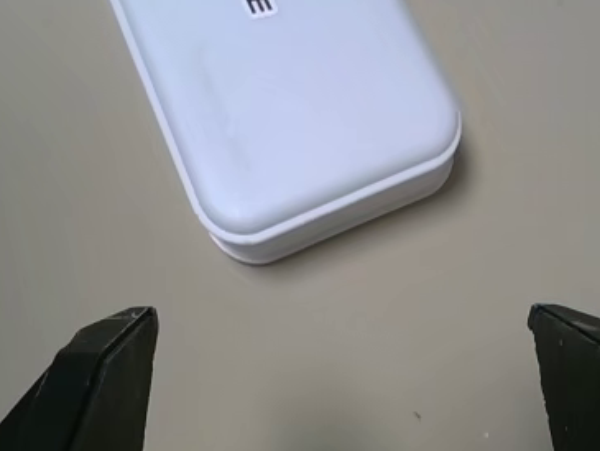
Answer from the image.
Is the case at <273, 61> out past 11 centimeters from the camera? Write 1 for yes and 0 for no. 1
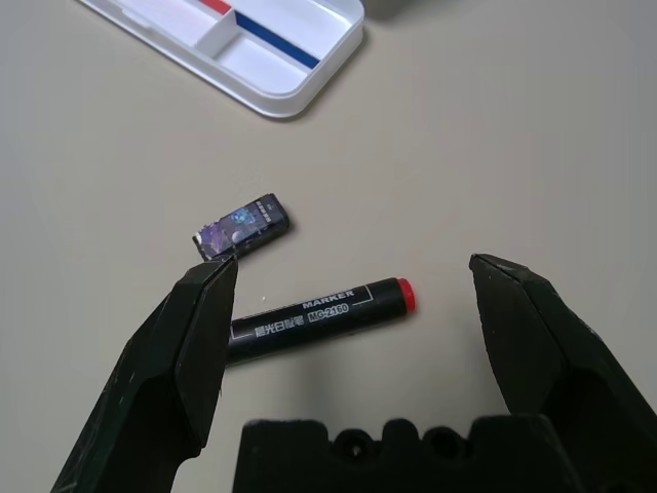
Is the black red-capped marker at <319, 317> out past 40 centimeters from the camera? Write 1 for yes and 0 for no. 0
